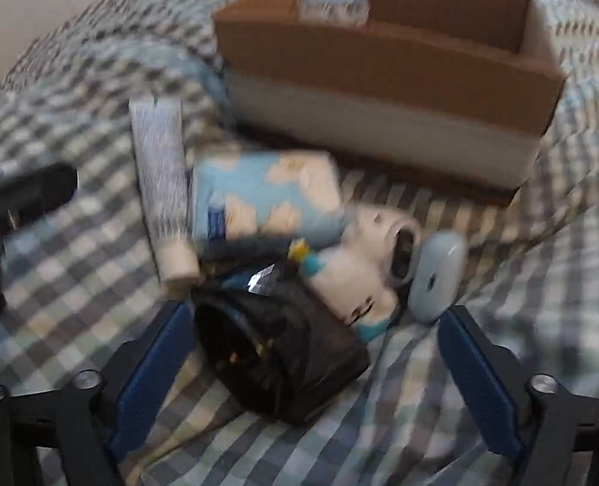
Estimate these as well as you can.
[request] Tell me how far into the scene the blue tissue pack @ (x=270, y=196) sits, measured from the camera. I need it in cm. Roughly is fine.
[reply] Roughly 17 cm.
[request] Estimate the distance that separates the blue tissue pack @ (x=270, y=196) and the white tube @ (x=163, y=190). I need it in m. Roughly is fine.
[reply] Close to 0.06 m.
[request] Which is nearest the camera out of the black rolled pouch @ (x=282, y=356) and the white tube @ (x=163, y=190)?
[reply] The black rolled pouch is closer.
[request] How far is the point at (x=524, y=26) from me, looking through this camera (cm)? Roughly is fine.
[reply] About 25 cm.
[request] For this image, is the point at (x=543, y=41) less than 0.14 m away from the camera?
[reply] No.
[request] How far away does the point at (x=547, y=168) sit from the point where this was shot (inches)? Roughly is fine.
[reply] About 9 in.
